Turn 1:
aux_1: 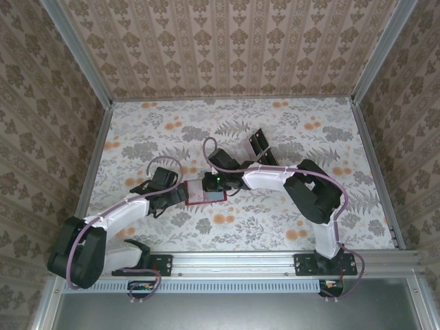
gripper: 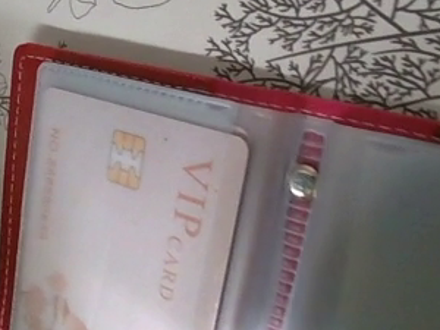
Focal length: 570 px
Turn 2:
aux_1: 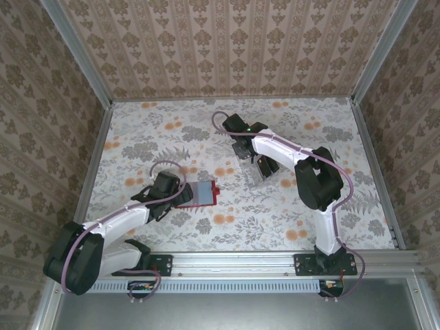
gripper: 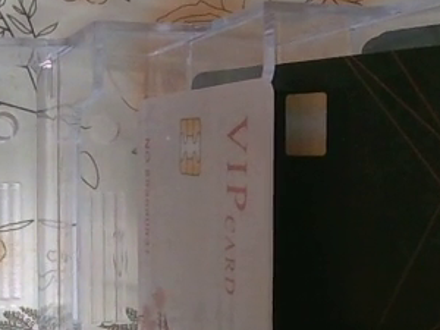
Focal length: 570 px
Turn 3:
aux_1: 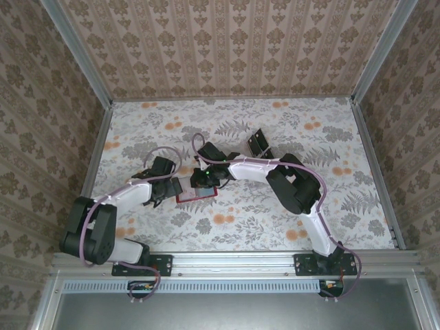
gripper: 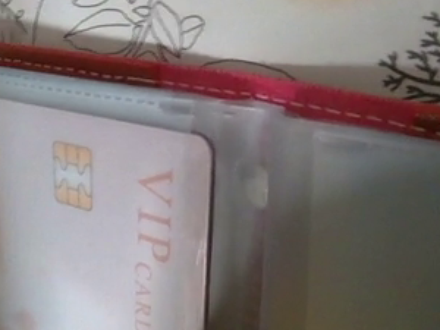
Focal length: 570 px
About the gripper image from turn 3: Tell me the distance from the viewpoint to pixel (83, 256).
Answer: about 108 millimeters
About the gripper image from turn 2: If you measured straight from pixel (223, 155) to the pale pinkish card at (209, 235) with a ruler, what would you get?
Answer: about 16 millimeters
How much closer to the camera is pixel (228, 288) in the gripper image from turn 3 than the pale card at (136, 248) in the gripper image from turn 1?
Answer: 38 millimeters
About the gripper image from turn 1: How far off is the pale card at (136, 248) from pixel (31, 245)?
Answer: about 36 millimeters
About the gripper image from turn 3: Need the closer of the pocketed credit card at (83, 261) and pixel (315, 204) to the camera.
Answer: pixel (315, 204)
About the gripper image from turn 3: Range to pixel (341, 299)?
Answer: about 82 millimeters
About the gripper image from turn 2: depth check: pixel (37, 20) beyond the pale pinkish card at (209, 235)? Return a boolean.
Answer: true
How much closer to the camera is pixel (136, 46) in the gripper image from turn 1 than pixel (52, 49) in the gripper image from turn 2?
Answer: 22 millimeters
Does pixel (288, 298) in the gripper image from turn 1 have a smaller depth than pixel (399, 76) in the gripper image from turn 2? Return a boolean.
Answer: false
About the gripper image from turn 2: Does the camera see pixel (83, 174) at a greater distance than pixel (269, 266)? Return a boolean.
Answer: true
